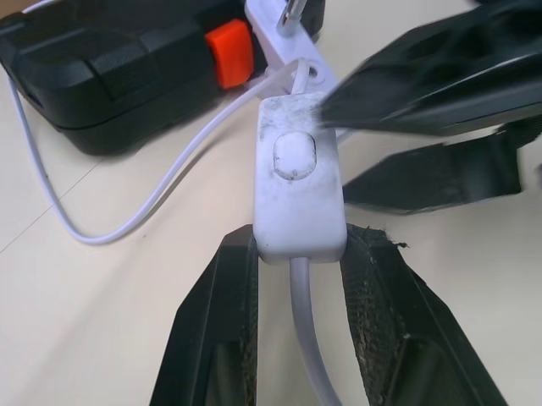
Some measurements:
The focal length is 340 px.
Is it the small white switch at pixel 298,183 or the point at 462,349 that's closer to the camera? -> the point at 462,349
